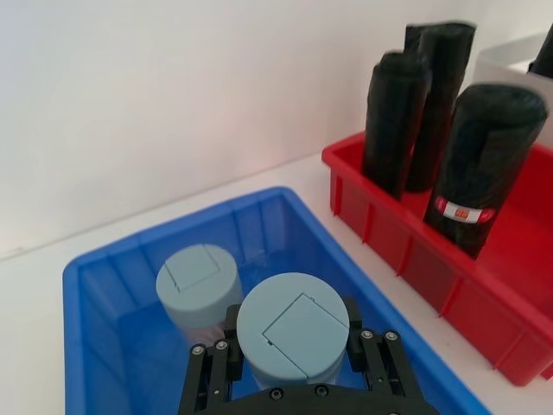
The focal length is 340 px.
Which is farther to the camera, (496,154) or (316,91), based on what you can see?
(316,91)

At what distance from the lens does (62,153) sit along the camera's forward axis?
11.90 inches

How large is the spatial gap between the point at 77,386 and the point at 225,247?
0.457 feet

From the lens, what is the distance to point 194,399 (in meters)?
0.14

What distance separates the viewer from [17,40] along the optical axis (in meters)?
0.24

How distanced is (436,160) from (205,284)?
0.27 metres

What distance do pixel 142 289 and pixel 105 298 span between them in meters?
0.03

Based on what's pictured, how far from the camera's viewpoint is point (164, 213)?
0.38m

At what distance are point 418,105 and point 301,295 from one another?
173 millimetres

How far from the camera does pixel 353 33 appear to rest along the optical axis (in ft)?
1.23

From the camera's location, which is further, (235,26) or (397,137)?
(235,26)

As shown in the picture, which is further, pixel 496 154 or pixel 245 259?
pixel 245 259

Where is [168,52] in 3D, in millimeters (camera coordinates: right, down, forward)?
(-96, -132, 298)

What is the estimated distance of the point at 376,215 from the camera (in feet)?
0.96

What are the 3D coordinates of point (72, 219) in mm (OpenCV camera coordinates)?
(-208, 17, 341)

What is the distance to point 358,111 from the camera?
445 millimetres

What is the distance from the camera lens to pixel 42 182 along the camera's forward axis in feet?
1.01

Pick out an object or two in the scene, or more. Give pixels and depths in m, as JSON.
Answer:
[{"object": "blue box", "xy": [104, 347], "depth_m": 0.216}]
